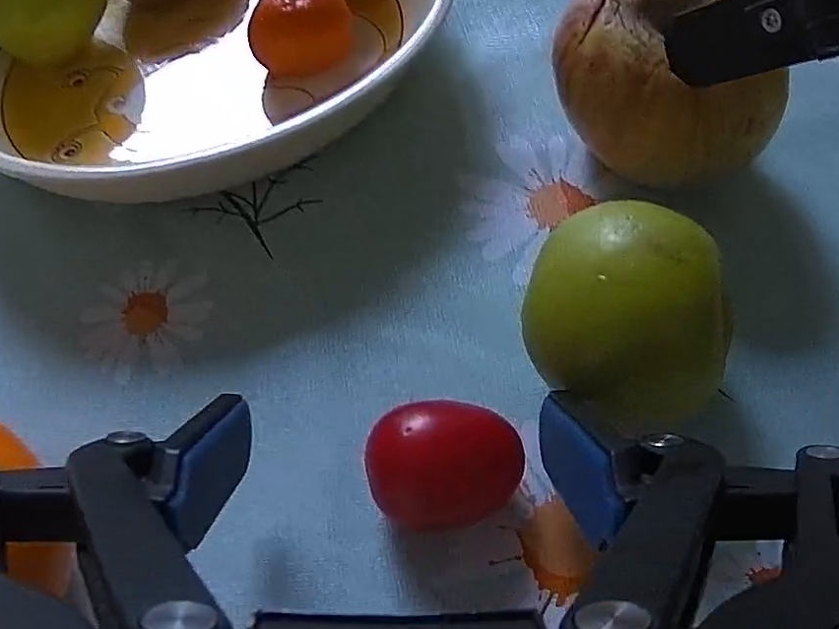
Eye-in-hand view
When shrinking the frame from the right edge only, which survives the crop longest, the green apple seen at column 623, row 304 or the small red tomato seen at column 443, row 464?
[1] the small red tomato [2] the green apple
1
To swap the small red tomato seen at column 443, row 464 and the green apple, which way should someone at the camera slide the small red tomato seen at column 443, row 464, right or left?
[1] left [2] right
2
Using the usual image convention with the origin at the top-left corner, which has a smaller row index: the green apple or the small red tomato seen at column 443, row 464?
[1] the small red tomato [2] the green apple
2
